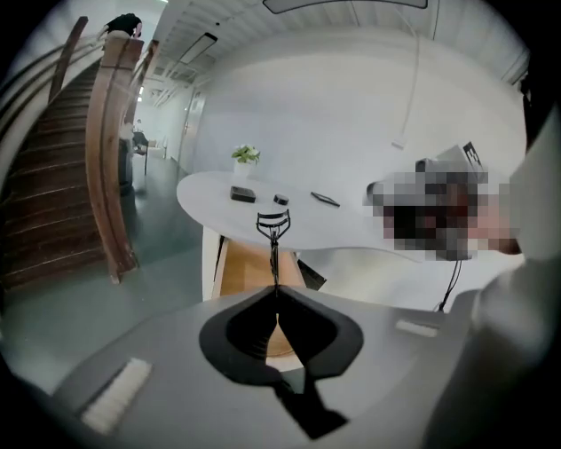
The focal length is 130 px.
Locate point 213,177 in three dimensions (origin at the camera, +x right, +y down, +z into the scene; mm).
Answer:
(-241, -171, 437)

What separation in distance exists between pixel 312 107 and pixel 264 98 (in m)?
0.639

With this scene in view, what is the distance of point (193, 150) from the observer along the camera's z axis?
2.237 meters

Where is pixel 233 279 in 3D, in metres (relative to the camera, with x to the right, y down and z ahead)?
(-0.143, 0.169, 0.385)

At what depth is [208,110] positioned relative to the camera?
1.766 m

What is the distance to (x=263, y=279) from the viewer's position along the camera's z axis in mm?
417

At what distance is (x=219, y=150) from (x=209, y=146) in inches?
15.09

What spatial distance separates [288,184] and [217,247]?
3.315 ft

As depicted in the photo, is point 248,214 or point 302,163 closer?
point 248,214

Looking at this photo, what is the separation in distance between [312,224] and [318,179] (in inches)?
32.78

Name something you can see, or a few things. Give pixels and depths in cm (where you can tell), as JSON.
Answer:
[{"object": "drawer", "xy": [245, 271], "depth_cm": 42.1}, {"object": "curler", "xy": [273, 230]}]

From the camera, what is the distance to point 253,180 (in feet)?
1.877

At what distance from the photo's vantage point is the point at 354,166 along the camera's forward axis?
0.886 meters

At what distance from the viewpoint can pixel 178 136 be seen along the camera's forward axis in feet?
8.726

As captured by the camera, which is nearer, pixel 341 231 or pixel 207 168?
pixel 341 231

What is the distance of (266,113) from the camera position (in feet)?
3.922

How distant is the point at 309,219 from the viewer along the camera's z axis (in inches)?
15.47

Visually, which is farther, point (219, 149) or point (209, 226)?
point (219, 149)
